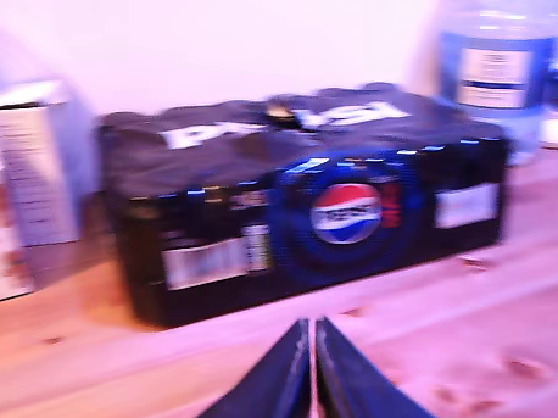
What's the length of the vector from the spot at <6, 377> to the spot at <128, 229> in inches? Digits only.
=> 5.5
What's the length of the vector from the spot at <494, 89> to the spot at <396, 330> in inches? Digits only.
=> 15.5
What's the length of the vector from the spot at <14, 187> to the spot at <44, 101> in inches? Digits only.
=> 3.6
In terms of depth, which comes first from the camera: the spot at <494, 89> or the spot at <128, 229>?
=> spot at <128, 229>
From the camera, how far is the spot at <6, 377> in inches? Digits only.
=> 16.5
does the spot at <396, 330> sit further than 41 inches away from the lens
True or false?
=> false
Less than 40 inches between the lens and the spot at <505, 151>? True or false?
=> true
